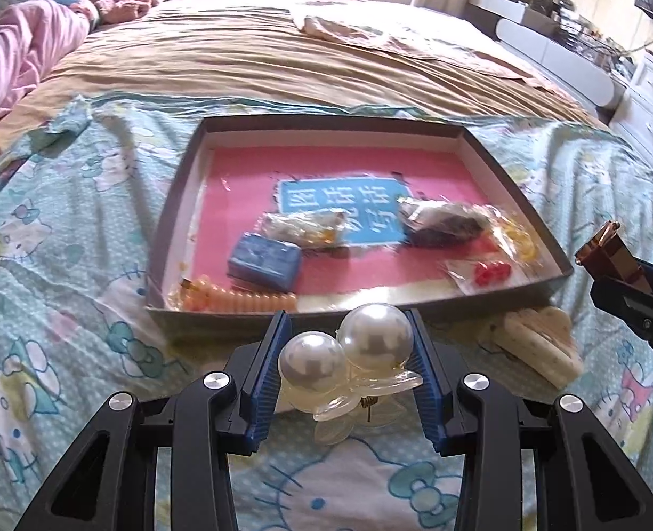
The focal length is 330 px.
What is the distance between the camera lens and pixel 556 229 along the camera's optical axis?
0.287 metres

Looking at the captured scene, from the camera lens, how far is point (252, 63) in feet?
1.631

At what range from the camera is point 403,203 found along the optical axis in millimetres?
252

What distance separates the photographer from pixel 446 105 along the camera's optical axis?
457mm

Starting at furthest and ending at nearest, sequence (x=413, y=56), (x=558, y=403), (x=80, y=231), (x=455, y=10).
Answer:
(x=455, y=10) > (x=413, y=56) > (x=80, y=231) > (x=558, y=403)

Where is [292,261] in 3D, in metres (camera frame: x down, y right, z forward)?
(-0.003, -0.021, 0.204)

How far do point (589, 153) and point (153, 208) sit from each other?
2.152 feet

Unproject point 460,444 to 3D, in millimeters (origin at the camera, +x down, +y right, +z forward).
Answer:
(42, 30, 63)

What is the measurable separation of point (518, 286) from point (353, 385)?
0.521 feet

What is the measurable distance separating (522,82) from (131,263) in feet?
2.975

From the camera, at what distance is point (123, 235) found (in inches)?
9.07

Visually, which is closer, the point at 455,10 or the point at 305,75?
the point at 305,75

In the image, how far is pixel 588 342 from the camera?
20.7 cm

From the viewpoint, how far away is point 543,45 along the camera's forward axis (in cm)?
128.0

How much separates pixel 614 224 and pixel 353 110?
34.9 cm

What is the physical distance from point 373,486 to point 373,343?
10.8 centimetres

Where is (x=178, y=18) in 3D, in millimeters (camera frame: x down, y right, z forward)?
(-805, -513, 785)

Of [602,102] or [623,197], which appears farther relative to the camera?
[602,102]

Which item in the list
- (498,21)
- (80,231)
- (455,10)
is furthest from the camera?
(455,10)

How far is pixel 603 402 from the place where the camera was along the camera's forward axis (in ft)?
0.556

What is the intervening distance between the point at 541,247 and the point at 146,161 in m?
0.381

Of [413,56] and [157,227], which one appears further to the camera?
[413,56]

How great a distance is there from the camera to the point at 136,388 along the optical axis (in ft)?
0.534
